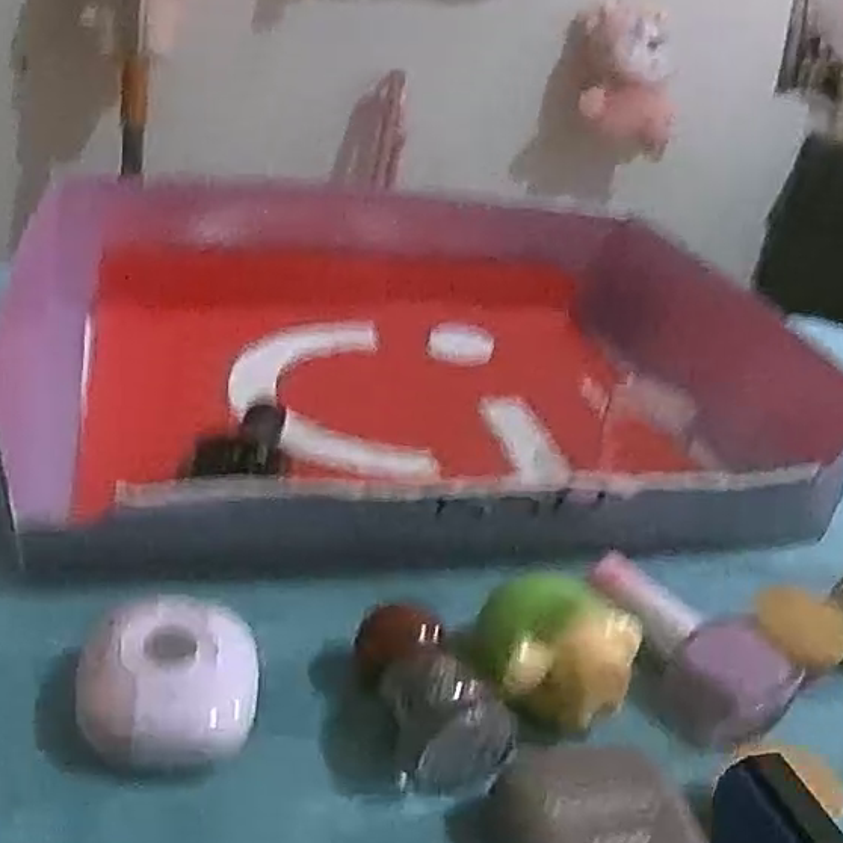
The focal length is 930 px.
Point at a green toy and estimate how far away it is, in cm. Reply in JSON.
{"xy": [555, 644], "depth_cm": 24.2}
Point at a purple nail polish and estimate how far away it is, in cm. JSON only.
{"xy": [722, 685], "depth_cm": 25.0}
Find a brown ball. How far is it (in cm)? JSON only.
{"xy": [395, 630], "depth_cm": 24.8}
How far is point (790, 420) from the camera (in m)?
0.37
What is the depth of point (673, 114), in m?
1.40
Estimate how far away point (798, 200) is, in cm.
146.6
